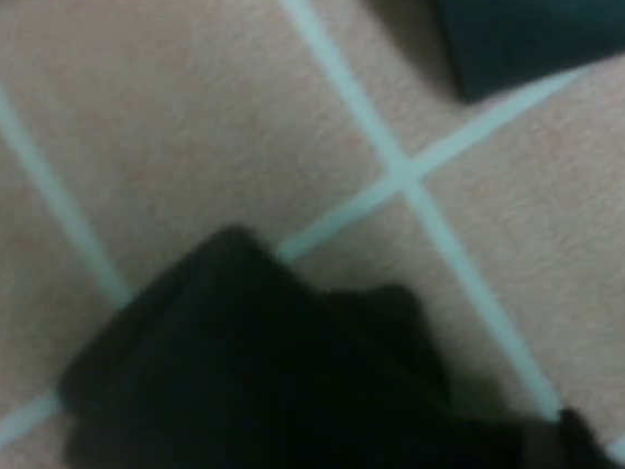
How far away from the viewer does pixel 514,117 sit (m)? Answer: 0.135 m
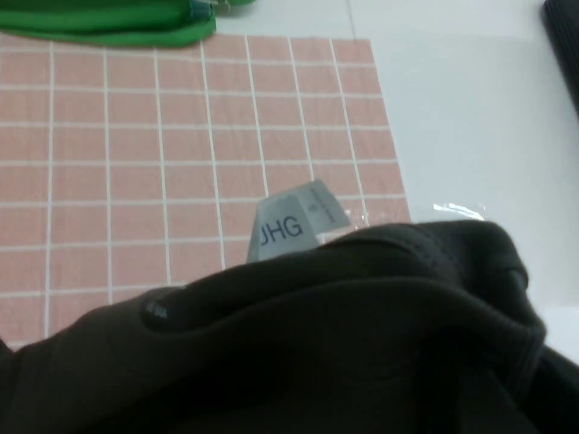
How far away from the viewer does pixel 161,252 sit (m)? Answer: 0.467 m
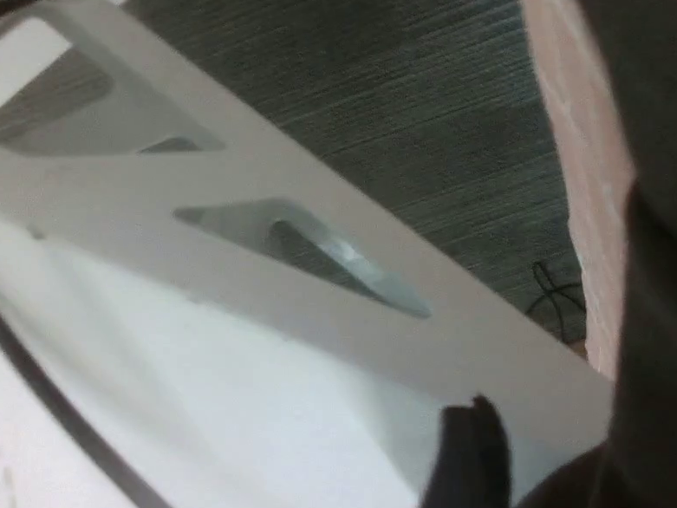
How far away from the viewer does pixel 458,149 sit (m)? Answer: 0.875 m
